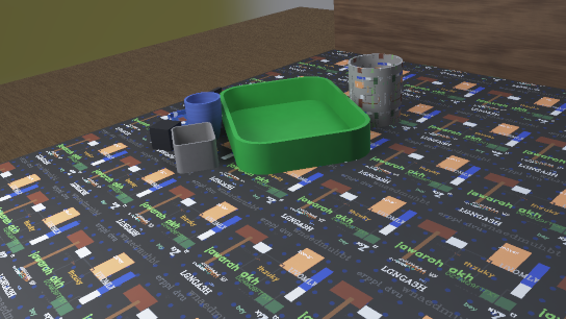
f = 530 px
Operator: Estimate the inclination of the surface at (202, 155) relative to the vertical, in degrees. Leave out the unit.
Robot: 0
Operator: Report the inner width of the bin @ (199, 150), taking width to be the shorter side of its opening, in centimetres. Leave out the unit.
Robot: 7
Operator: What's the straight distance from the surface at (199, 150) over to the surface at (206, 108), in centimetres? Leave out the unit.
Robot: 11
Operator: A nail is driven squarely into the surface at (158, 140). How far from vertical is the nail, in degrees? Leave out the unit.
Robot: 90
